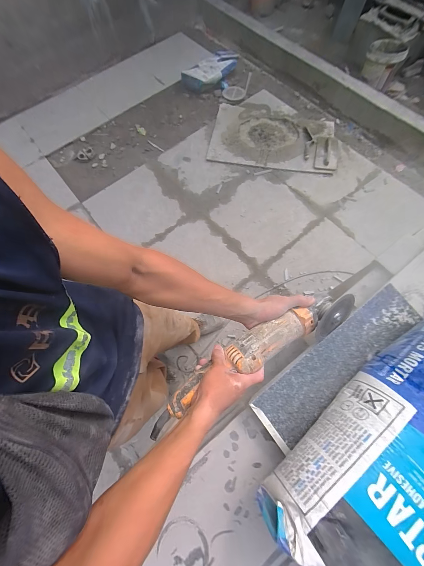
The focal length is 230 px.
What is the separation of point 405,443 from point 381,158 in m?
1.847

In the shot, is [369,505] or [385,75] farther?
[385,75]

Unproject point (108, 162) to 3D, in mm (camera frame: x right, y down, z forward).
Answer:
(-793, -922, 1754)

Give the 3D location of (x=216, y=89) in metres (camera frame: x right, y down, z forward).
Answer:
(0.030, -1.448, 1.715)

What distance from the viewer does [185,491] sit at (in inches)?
16.63

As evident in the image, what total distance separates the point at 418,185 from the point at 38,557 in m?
2.259

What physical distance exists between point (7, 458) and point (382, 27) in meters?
2.803

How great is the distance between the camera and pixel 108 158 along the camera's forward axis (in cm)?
176.1

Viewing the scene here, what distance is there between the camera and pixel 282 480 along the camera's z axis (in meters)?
0.332

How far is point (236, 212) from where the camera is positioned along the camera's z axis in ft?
4.892

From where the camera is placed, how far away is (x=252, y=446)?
0.445 meters

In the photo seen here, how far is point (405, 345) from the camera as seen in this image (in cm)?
40.9

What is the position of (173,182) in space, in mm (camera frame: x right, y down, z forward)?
(-269, -693, 1582)

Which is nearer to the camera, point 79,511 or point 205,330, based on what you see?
point 79,511

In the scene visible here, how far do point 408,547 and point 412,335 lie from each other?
295 mm

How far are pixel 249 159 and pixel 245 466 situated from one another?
5.322 ft

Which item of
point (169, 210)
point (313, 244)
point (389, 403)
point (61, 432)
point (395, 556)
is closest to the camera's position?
point (61, 432)

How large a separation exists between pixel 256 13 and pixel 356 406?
2860 millimetres

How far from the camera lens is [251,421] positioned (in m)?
0.458

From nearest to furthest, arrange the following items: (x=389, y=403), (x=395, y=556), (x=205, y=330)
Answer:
(x=395, y=556) < (x=389, y=403) < (x=205, y=330)

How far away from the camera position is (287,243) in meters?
1.395

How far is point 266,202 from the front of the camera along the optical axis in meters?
1.492

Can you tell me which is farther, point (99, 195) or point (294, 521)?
point (99, 195)
